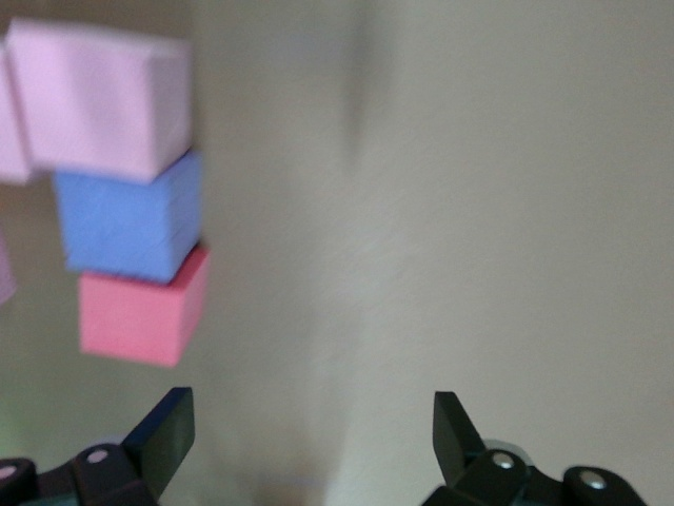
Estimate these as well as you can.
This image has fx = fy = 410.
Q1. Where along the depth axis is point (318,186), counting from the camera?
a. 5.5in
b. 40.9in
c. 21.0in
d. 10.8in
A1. d.

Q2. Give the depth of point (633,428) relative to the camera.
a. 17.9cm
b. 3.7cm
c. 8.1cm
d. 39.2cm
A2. d.

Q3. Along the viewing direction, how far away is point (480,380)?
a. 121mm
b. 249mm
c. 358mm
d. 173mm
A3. c.

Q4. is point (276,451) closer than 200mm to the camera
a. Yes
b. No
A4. b.

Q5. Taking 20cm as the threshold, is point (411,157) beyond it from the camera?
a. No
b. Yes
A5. b.

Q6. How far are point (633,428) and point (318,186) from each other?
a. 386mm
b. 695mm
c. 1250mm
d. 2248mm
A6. a.

